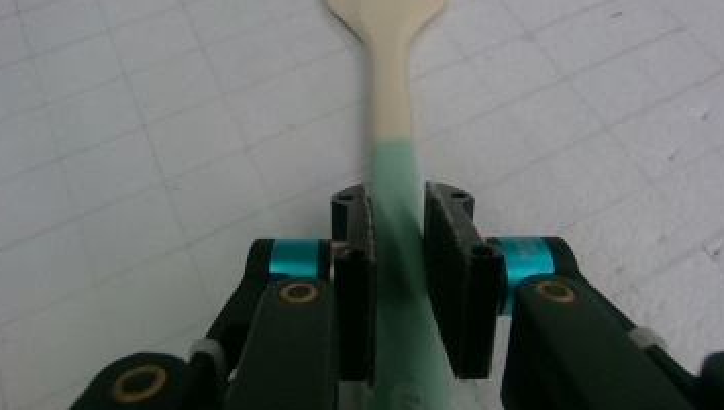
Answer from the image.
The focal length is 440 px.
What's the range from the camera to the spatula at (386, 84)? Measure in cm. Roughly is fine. roughly 13 cm
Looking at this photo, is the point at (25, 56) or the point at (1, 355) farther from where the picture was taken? the point at (25, 56)
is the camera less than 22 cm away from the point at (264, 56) yes
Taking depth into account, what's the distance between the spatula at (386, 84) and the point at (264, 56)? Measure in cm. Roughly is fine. roughly 4 cm
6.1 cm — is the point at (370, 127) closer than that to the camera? no
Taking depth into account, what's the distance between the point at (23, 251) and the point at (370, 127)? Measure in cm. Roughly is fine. roughly 10 cm
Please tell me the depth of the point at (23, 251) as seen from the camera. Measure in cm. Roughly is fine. roughly 11 cm
